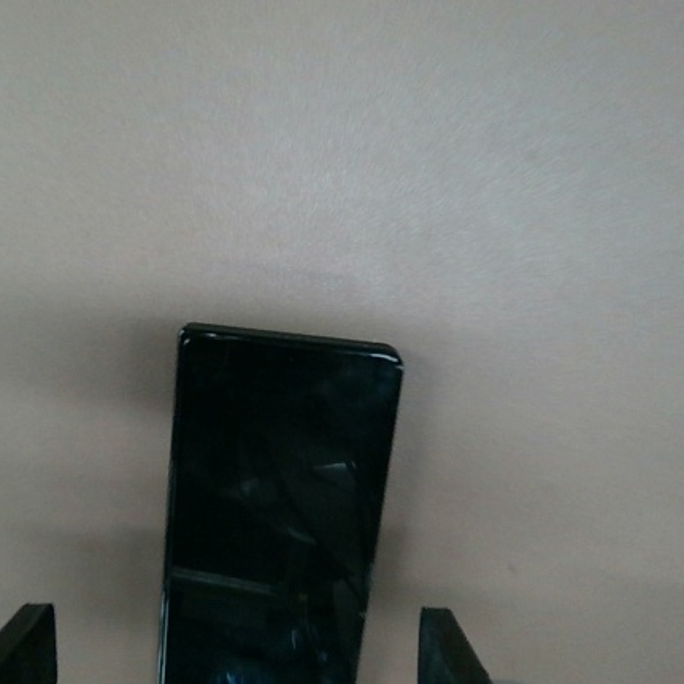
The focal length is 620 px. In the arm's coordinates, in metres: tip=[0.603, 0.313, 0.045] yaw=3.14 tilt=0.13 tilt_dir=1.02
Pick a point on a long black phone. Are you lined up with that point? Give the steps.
Long black phone: pixel (276, 532)
Where the gripper would land: (254, 554)
Gap right in the image ≈ 0.008 m
Gap up in the image ≈ 0.008 m
Image right, in the arm's axes = (cos(yaw), sin(yaw)) = (cos(3.14), sin(3.14)) = (-1.000, 0.002)
Image up, in the arm's axes = (-sin(yaw), cos(yaw)) = (-0.002, -1.000)
Move = gap right · image right + gap up · image up = 0.008 · (-1.000, 0.002) + 0.008 · (-0.002, -1.000) = (-0.008, -0.008) m
New position = tip + move = (0.603, 0.313) + (-0.008, -0.008) = (0.595, 0.305) m
Distance to move = √((-0.008)² + (-0.008)²) = 0.011 m
Lined up (within 0.02 m)? 0.011 < 0.02, so yes
